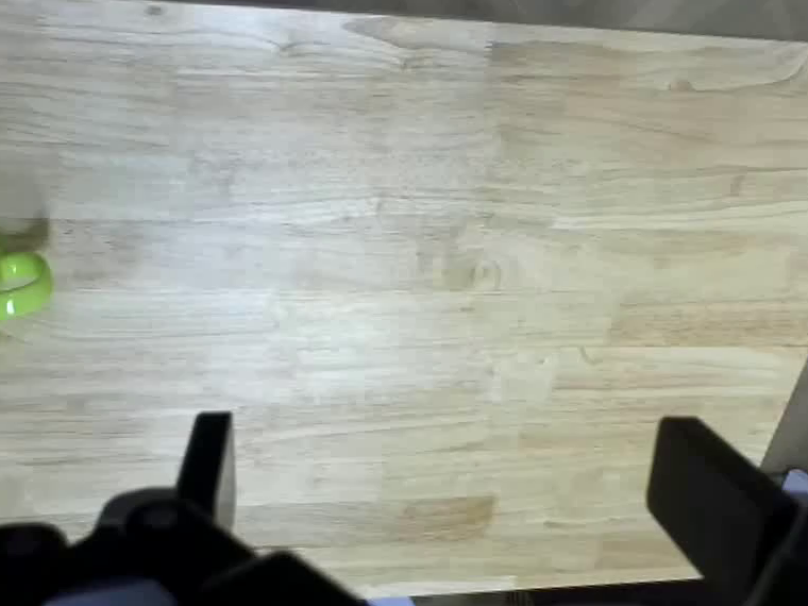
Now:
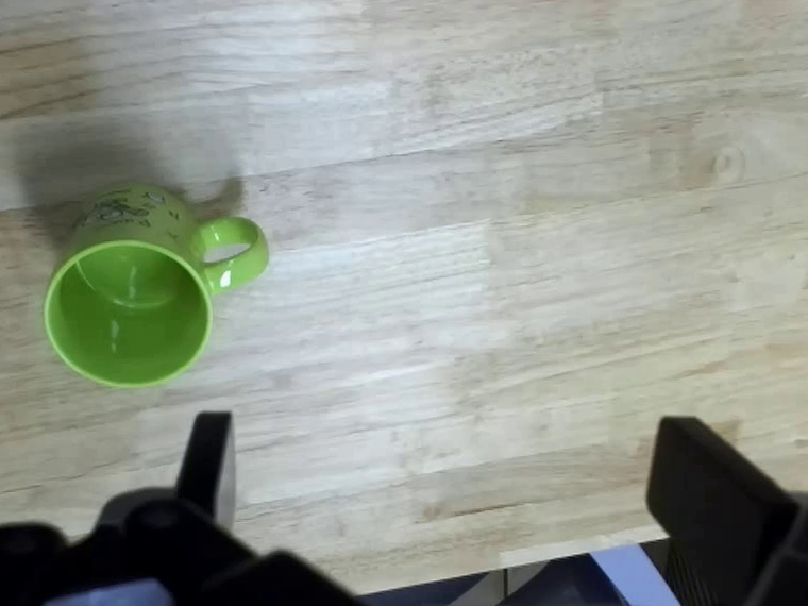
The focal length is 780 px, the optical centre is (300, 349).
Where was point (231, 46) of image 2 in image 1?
[46, 105]
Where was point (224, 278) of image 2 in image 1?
[8, 306]
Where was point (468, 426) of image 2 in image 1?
[248, 470]
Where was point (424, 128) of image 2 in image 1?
[218, 202]
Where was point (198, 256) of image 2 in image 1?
out of view
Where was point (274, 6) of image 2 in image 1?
[88, 79]
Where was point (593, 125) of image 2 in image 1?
[369, 224]
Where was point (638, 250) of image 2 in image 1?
[406, 335]
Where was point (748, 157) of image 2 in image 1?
[504, 271]
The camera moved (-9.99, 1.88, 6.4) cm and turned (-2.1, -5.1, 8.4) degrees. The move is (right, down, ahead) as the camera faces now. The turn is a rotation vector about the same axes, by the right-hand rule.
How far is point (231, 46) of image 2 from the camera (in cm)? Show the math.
Match in image 1: (46, 105)
Lens distortion: small
Corrected for the turn = (46, 105) rotated by (2.1, 5.1, -8.4) degrees = (84, 115)
Disparity in x = 84 − 231 = -147 px
Pixels from centre = 84 − 300 = -216 px
Depth = (focal length × move right − pixels from centre × move ahead) / disparity = (780 × (-9.99) − (-216) × 6.4) / (-147) = (-7792.2 − (-1382.4)) / (-147) = -6409.8 / (-147) = 43.6 cm
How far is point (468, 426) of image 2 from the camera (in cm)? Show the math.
Match in image 1: (248, 470)
Lens distortion: small
Corrected for the turn = (248, 470) rotated by (2.1, 5.1, -8.4) degrees = (333, 442)
Disparity in x = 333 − 468 = -135 px
Pixels from centre = 333 − 300 = 33 px
Depth = (focal length × move right − pixels from centre × move ahead) / disparity = (780 × (-9.99) − 33 × 6.4) / (-135) = (-7792.2 − 211.2) / (-135) = -8003.4 / (-135) = 59.3 cm
